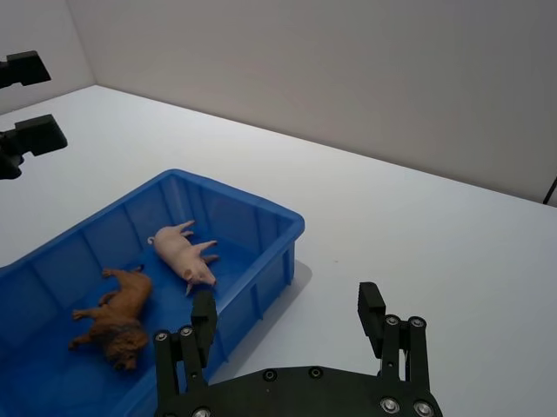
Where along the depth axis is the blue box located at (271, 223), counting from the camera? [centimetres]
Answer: 32.4 centimetres.
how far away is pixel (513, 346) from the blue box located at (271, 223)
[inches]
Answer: 8.8 inches.
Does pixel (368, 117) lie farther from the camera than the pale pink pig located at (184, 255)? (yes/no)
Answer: Yes.
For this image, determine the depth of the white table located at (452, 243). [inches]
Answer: 14.5 inches.
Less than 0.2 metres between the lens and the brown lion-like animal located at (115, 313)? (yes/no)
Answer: No.
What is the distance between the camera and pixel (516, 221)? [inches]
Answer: 15.2 inches.
